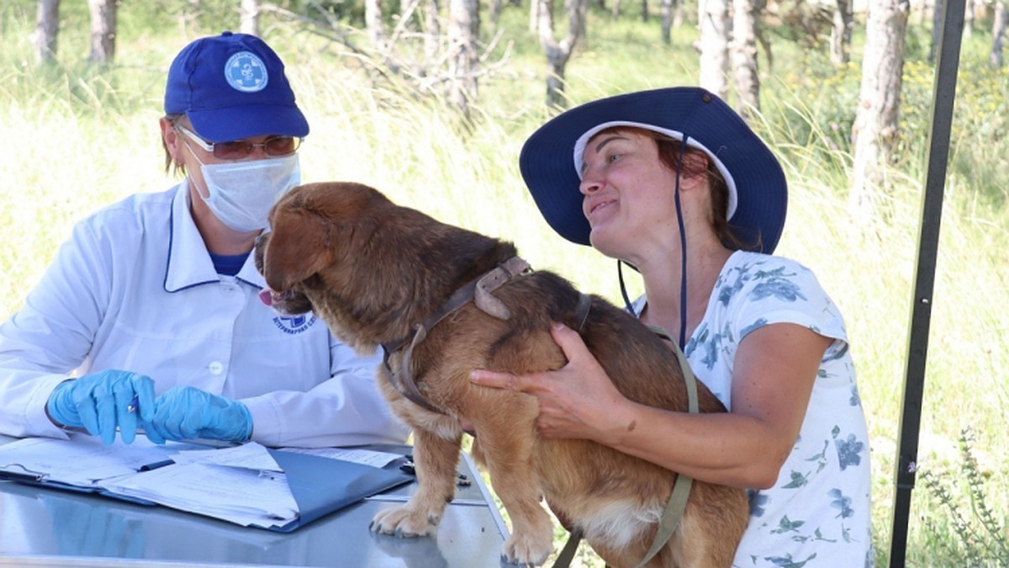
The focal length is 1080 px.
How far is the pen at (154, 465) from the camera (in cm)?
230.9
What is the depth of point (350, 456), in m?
2.522
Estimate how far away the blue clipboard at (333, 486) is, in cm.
225.4
